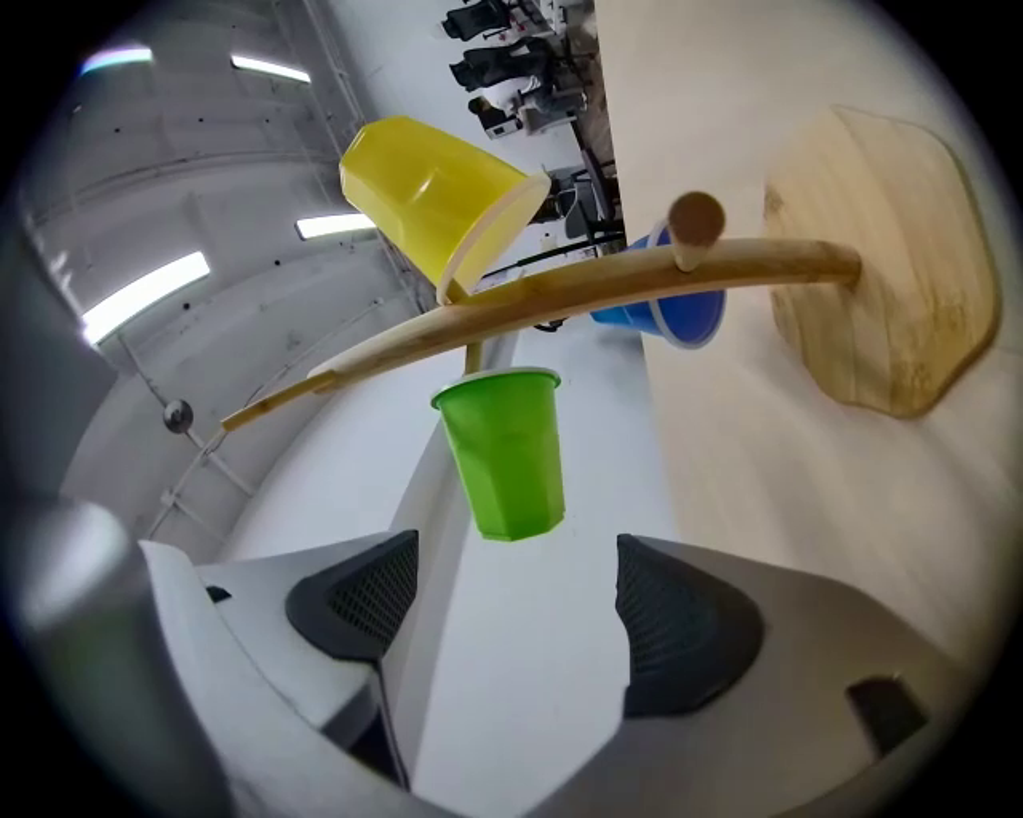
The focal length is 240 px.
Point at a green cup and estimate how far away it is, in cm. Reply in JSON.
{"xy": [504, 456], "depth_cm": 10.3}
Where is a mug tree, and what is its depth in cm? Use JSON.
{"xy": [641, 289], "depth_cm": 8.0}
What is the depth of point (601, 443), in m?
0.777
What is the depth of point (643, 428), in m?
0.754
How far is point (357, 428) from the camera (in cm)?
120.7
